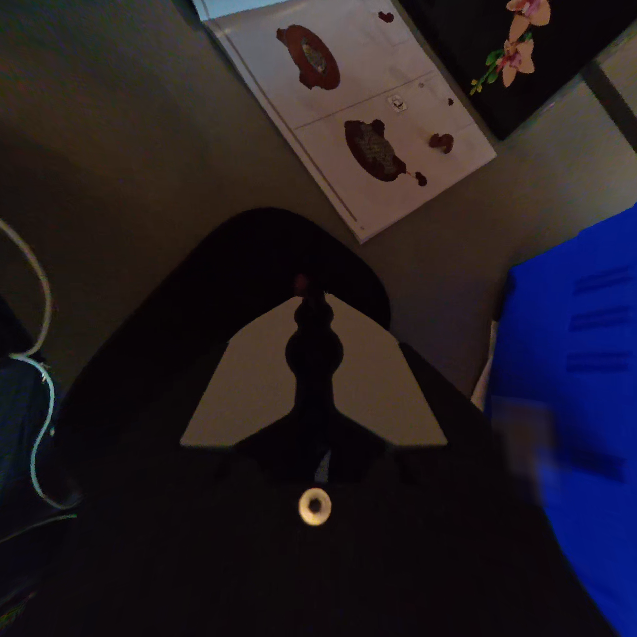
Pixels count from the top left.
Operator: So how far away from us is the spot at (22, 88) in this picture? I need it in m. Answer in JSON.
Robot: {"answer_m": 0.155}
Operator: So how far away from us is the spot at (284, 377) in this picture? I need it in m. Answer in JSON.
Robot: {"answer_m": 0.081}
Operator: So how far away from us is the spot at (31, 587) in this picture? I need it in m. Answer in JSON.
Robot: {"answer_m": 0.174}
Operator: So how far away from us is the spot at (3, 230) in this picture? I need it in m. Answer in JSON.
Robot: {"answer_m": 0.140}
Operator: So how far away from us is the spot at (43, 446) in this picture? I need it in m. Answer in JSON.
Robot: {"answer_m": 0.202}
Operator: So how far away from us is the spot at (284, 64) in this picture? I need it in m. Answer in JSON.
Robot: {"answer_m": 0.207}
